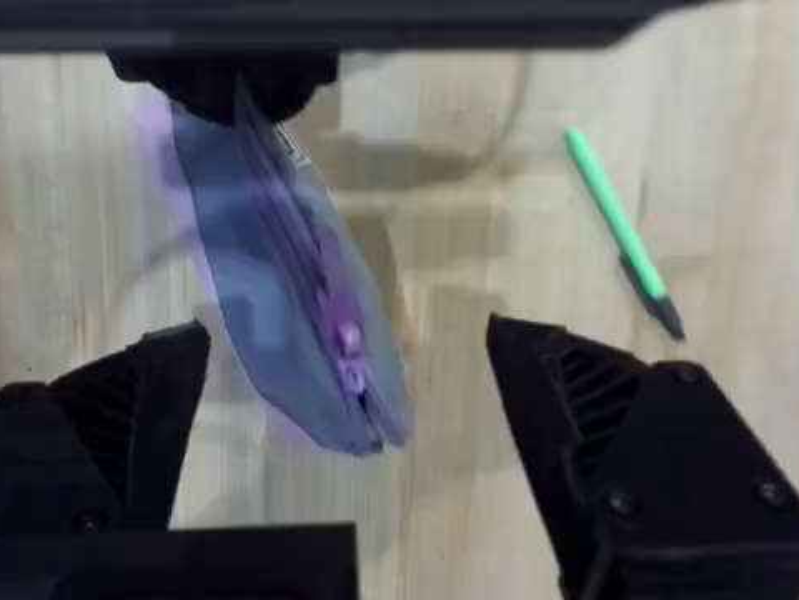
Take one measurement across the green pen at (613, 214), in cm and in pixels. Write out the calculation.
Actual size ~ 14.5 cm
Endpoints: (571, 129), (676, 339)
Size in the image = sqrt((676 - 571)**2 + (339 - 129)**2) = 235 px
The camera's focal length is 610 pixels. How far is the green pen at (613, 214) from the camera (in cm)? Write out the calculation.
Depth = focal length * actual size / size in the image = 610 * 14.5 / 235 = 37.6 cm
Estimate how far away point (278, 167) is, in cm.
26.2
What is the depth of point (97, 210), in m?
0.356
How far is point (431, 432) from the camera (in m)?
0.388
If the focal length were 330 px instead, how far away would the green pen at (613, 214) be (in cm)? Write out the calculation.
Depth = focal length * actual size / size in the image = 330 * 14.5 / 235 = 20.4 cm
